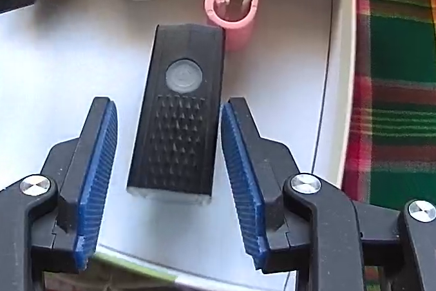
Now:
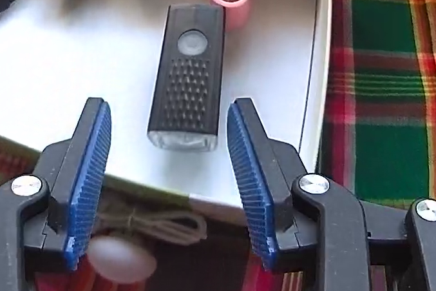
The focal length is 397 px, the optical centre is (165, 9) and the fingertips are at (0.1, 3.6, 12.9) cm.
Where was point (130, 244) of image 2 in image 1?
out of view
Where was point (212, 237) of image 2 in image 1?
out of view
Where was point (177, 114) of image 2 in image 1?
[163, 169]
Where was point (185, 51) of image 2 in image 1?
[175, 86]
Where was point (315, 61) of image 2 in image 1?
[330, 91]
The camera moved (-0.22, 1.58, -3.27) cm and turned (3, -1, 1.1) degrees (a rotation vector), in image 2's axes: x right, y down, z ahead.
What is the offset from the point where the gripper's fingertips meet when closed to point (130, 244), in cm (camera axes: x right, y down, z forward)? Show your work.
Same point in image 1: out of view, so can't triangulate
Estimated depth ≈ 11.8 cm
Right of the camera ≈ -1.2 cm
Down from the camera ≈ 8.0 cm
From the fingertips = (right, down, depth) - fingertips = (-1.2, 8.0, 11.8) - (0.1, 3.6, 12.9) = (-1.3, 4.4, -1.1) cm
Between the fingers? no
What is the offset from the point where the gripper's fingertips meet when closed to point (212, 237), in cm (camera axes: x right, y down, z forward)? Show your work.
Same point in image 1: out of view, so can't triangulate
Estimated depth ≈ 13.5 cm
Right of the camera ≈ 1.8 cm
Down from the camera ≈ 8.8 cm
From the fingertips = (right, down, depth) - fingertips = (1.8, 8.8, 13.5) - (0.1, 3.6, 12.9) = (1.7, 5.2, 0.6) cm
Between the fingers? no
